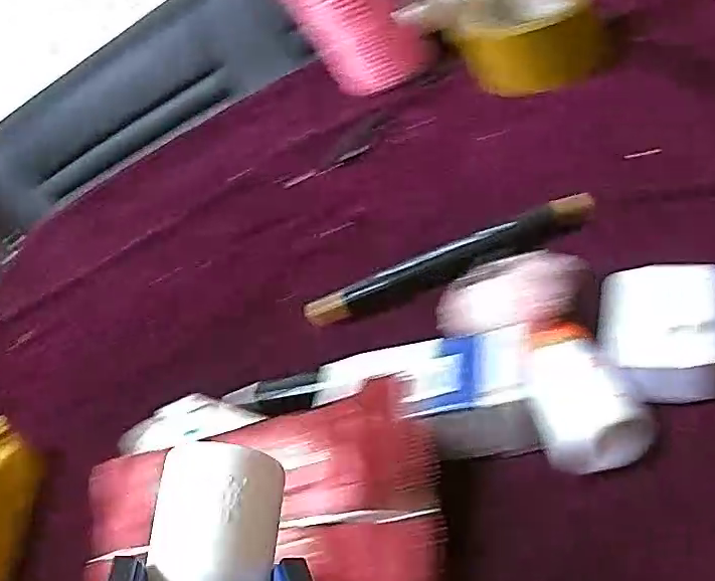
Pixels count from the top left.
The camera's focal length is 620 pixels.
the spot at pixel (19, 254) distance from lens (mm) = 743
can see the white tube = yep
